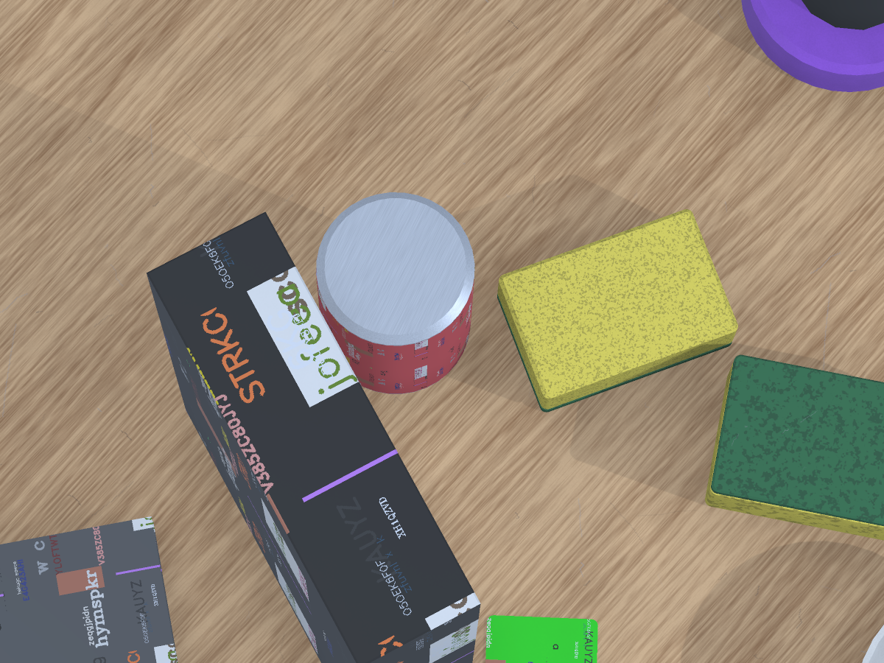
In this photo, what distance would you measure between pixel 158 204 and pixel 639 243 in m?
0.24

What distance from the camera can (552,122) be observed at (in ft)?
5.57

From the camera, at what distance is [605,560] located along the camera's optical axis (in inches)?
64.78

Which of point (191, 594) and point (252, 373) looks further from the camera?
point (191, 594)

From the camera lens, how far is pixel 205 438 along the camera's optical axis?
1614mm

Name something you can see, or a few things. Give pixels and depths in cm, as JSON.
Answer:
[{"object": "can", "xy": [397, 290], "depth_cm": 156.3}]

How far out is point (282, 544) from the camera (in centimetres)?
144.3

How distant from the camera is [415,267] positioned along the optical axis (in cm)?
156.6

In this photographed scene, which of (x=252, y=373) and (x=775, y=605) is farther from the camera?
(x=775, y=605)

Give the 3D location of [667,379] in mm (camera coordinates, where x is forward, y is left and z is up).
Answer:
(1668, -111, -24)

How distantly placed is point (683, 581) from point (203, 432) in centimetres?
24.6

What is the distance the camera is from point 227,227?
1.68 meters

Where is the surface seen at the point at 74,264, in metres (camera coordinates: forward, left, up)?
(1.678, 0.183, 0.033)

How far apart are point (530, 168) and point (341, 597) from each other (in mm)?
383

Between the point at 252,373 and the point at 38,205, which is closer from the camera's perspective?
the point at 252,373

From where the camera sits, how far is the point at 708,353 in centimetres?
166.8

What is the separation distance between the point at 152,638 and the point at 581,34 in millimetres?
376

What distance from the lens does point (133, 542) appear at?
5.352 feet
